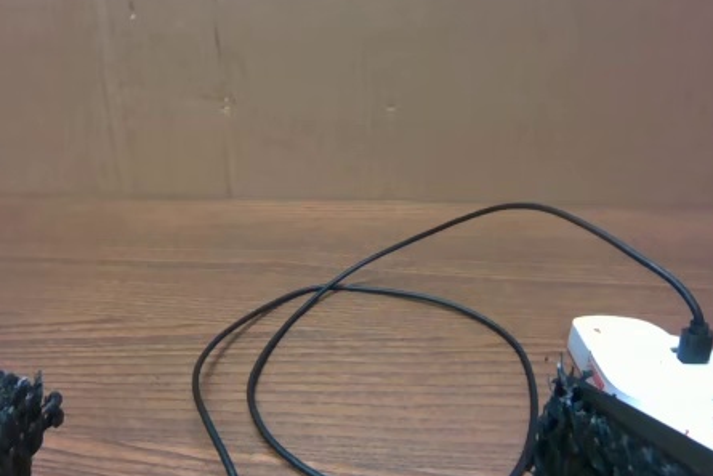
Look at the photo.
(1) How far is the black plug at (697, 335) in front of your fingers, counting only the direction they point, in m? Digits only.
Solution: 0.152
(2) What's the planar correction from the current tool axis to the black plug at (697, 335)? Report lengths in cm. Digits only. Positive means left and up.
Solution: (-21.3, -10.3)
